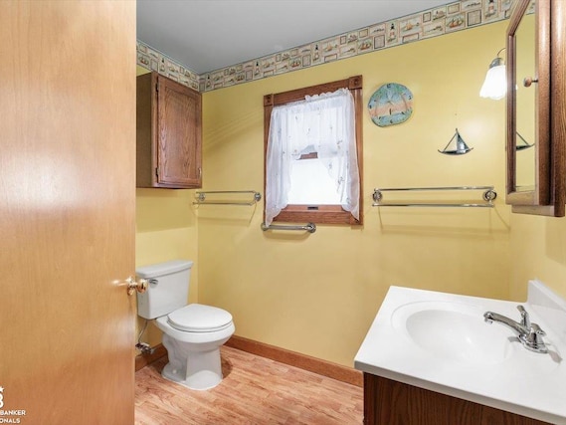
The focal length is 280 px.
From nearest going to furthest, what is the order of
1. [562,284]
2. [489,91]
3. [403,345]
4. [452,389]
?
[452,389] < [403,345] < [562,284] < [489,91]

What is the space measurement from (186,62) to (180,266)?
1716mm

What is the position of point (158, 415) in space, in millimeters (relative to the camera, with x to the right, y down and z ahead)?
(-742, 1208, 1655)

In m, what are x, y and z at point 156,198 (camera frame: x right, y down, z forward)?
(-1.02, -0.11, 2.24)

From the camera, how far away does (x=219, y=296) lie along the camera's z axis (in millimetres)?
2510

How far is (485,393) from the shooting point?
64cm

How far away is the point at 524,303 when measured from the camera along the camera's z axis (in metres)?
1.28

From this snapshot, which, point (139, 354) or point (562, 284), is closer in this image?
point (562, 284)

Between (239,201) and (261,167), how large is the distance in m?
0.35

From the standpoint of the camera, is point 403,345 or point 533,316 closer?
point 403,345

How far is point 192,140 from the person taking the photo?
2252 mm

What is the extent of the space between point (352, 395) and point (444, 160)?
5.29 feet

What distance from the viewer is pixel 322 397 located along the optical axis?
6.01 feet

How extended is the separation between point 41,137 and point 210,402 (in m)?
1.75

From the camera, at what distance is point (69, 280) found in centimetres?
82

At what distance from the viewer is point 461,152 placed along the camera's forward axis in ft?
5.43

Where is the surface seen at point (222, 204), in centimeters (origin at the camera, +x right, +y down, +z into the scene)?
(-55, -7, 250)

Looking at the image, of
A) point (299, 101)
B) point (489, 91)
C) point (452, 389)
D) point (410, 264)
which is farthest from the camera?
point (299, 101)

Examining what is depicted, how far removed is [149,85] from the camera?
1.95 meters

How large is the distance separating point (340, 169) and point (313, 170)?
248 mm

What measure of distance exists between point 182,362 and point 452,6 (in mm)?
2935

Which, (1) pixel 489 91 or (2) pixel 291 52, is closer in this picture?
(1) pixel 489 91

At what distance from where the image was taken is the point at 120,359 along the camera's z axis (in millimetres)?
987
